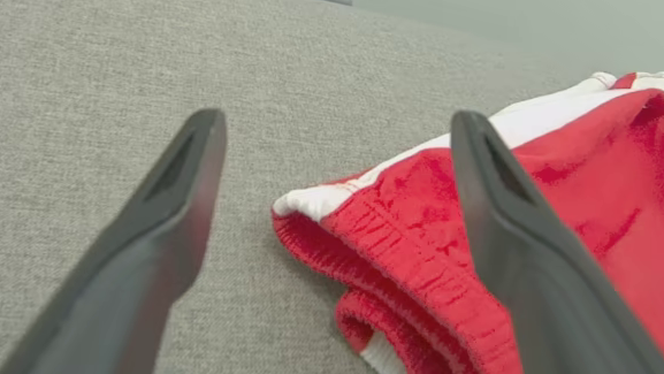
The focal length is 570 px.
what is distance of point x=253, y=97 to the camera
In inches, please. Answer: Roughly 9.8 inches
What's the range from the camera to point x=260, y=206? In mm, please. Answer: Roughly 208 millimetres
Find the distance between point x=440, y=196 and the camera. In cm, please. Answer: Roughly 20.2 centimetres
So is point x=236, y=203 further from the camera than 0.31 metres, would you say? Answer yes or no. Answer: No
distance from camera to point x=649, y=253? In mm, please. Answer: Roughly 245 millimetres
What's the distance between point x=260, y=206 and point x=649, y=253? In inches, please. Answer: Roughly 6.6 inches
